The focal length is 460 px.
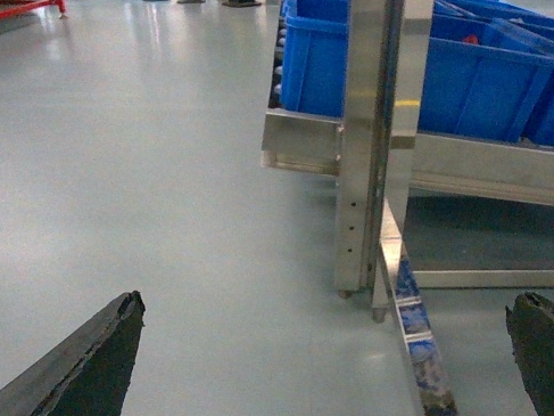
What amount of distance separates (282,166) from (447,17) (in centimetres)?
54.0

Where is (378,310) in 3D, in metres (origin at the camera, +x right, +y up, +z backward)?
(0.186, -0.189, -0.838)

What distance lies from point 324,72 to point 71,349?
749 mm

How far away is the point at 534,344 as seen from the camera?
0.294 feet

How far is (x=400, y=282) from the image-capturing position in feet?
2.167

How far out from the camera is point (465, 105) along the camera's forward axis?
790 mm

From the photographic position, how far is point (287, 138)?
2.599 ft

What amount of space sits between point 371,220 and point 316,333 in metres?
0.229

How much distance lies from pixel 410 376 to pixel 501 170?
44.5cm

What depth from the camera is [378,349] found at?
0.804 meters

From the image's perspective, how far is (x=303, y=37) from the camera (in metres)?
0.745

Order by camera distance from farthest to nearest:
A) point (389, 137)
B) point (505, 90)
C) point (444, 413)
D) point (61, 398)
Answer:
point (505, 90)
point (389, 137)
point (444, 413)
point (61, 398)

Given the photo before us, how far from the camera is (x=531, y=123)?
33.30 inches

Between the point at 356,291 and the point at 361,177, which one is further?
the point at 356,291

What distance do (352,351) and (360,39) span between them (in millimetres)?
516

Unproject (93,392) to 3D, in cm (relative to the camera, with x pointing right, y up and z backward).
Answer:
(-3.3, -3.3, -8.3)

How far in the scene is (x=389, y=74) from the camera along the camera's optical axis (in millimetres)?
650

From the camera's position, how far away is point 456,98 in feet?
2.570

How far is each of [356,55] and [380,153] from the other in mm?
158

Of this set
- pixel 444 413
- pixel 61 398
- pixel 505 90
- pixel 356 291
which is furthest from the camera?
pixel 356 291

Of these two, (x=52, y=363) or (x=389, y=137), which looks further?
(x=389, y=137)

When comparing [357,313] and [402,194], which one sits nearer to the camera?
[402,194]

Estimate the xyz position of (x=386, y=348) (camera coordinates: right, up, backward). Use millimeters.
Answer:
(193, -247, -803)
